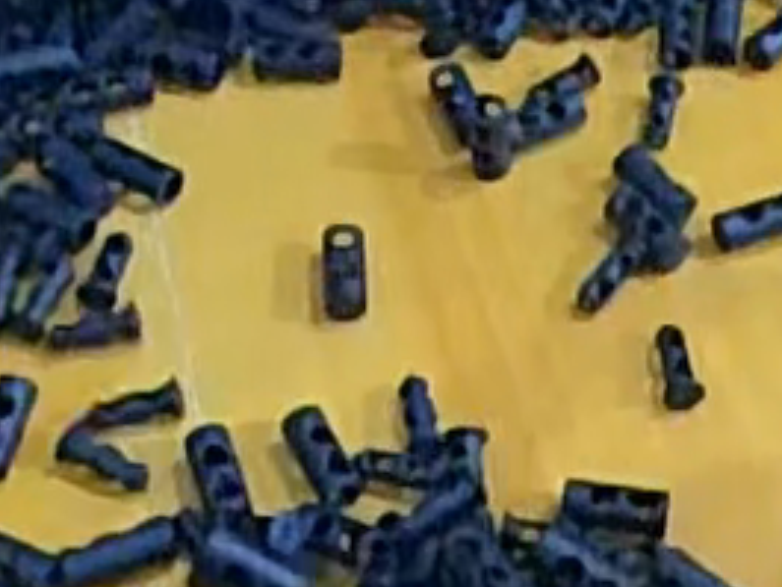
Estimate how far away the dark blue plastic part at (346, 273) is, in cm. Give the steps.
Opposite edges: (343, 223), (343, 322)
Physical size: about 1.9 cm
Size in the image = 322 - 223 = 99 px
Focal length: about 1810 px
Distance from the camera = focal length * physical size / size in the image = 1810 * 1.9 / 99 = 34.7 cm
